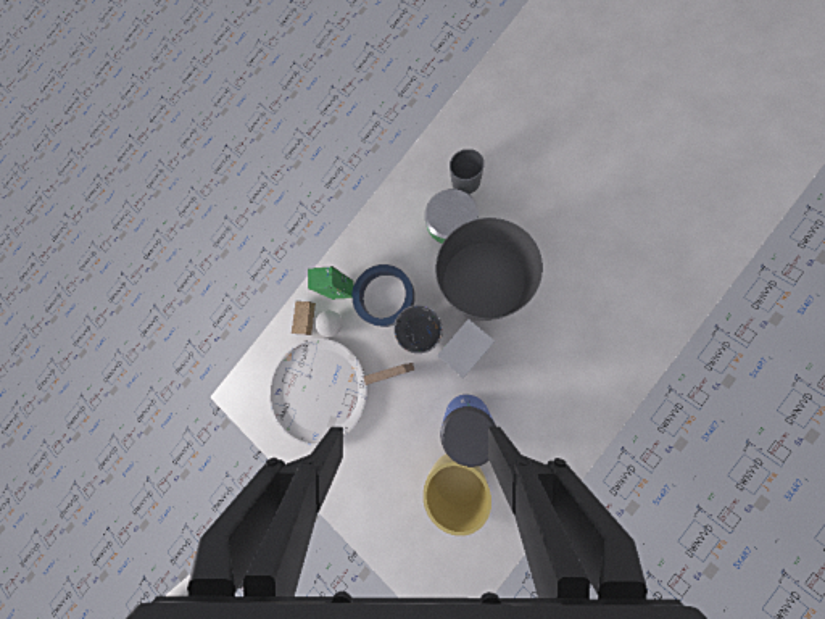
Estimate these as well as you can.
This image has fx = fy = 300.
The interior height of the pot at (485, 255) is 76 mm.
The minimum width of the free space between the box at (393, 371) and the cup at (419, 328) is 17 mm.
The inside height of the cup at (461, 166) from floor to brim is 44 mm.
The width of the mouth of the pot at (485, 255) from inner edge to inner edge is 139 mm.
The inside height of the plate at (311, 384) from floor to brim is 14 mm.
